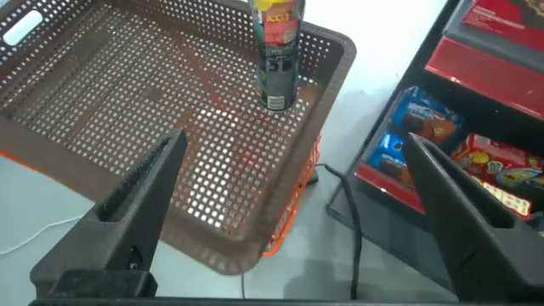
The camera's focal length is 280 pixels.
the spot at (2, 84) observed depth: 0.427 meters.
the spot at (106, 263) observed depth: 0.067 meters.
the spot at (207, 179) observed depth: 0.380 meters.
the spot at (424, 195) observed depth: 0.109 meters.
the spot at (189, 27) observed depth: 0.473 meters.
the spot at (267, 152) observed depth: 0.397 meters.
